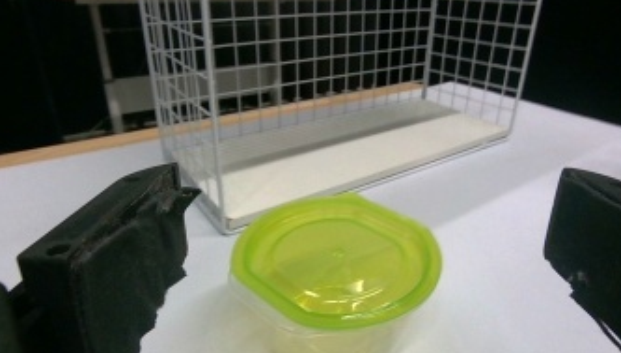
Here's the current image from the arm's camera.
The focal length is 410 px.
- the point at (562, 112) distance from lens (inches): 24
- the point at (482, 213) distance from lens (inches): 14
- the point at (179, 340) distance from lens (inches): 9
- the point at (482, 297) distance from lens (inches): 11
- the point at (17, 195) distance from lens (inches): 15
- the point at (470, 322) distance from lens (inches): 10
